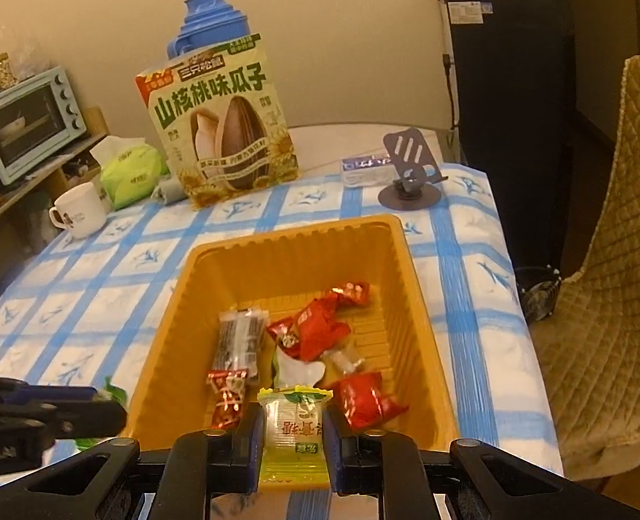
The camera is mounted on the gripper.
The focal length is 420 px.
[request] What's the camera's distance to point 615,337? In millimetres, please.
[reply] 692 millimetres
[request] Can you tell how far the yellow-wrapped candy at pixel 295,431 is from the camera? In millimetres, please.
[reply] 125 millimetres
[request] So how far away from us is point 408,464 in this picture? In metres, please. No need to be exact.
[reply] 0.08 metres
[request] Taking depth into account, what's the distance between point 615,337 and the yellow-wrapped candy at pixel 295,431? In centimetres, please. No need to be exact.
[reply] 83 centimetres
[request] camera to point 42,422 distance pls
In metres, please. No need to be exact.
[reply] 0.13 metres
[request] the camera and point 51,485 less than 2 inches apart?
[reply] No
